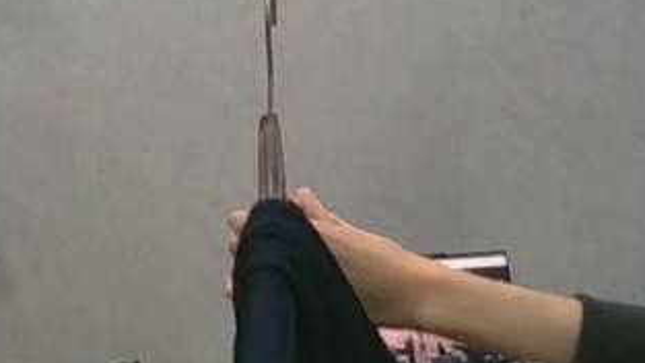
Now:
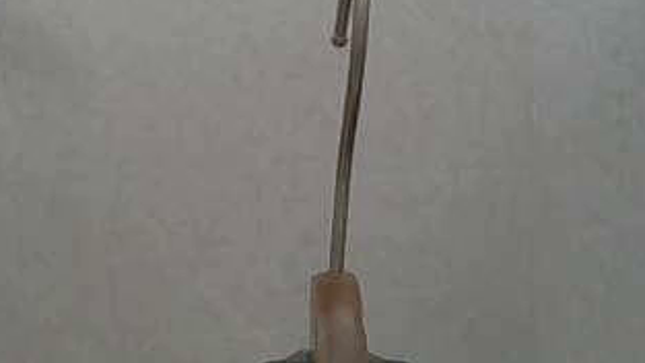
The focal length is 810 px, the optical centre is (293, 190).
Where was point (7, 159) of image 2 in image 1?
[5, 101]
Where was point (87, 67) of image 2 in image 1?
[67, 15]
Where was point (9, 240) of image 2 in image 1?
[15, 170]
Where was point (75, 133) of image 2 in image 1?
[62, 73]
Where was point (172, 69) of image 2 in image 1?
[141, 12]
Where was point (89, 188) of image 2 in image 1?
[80, 120]
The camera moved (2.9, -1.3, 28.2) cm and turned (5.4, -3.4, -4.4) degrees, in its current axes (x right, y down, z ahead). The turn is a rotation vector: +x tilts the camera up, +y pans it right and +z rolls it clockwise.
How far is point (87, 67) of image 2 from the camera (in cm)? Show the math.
Same point in image 1: (67, 15)
Lens distortion: small
With the camera's turn undone = (67, 15) rotated by (-5.4, 3.4, 4.4) degrees = (132, 81)
Disparity in x = 132 - 87 = 45 px
Pixels from centre = 132 - 293 = -161 px
Depth = (focal length * move right - pixels from centre * move ahead) / disparity = (810 * 2.9 - (-161) * 28.2) / 45 = (2349 - (-4540.2)) / 45 = 6889.2 / 45 = 153.1 cm
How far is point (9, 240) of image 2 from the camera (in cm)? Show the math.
Same point in image 1: (15, 170)
Lens distortion: small
With the camera's turn undone = (15, 170) rotated by (-5.4, 3.4, 4.4) degrees = (67, 227)
Disparity in x = 67 - 9 = 58 px
Pixels from centre = 67 - 293 = -226 px
Depth = (focal length * move right - pixels from centre * move ahead) / disparity = (810 * 2.9 - (-226) * 28.2) / 58 = (2349 - (-6373.2)) / 58 = 8722.2 / 58 = 150.4 cm
